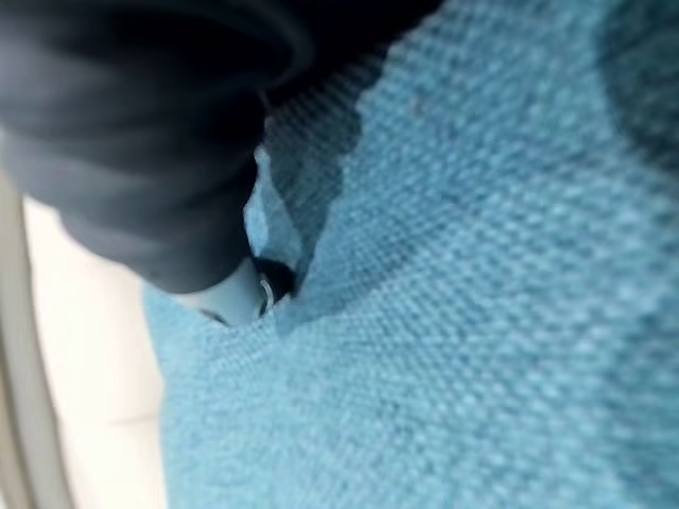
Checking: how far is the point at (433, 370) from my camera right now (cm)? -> around 8.4 cm
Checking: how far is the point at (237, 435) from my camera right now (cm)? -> around 13.7 cm
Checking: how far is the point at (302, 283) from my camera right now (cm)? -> around 11.0 cm
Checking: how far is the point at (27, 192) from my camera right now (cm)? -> around 7.7 cm
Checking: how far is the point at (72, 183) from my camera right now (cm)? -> around 7.4 cm
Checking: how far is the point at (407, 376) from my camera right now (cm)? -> around 9.8 cm
